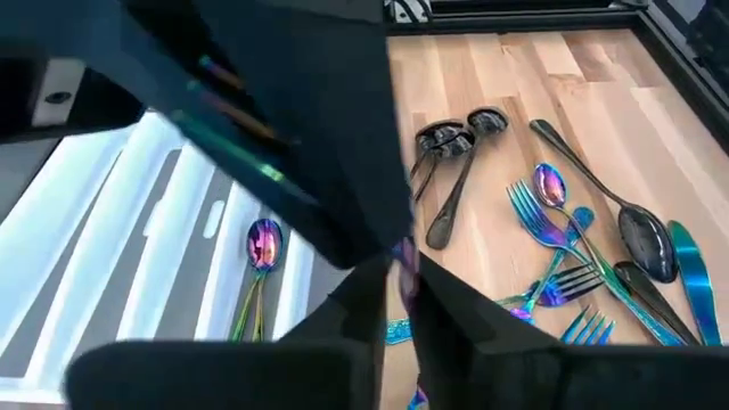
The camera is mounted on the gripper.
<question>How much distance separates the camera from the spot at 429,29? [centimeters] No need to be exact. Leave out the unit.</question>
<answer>52</answer>
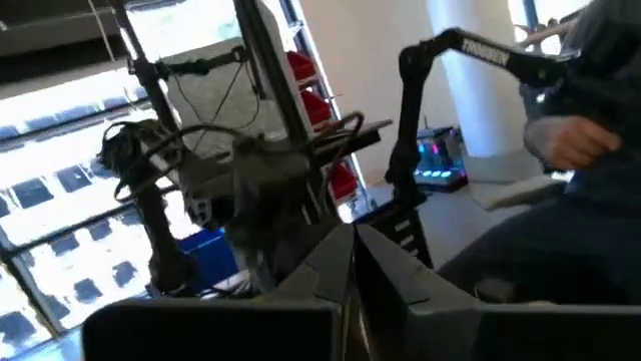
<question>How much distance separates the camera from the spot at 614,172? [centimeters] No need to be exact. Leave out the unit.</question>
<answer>63</answer>
